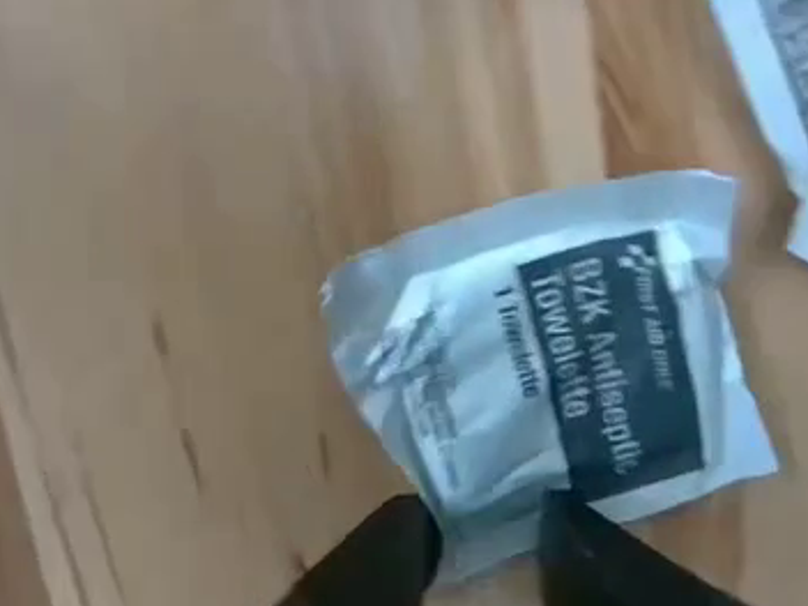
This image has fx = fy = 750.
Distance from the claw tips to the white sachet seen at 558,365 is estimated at 0.03 meters.
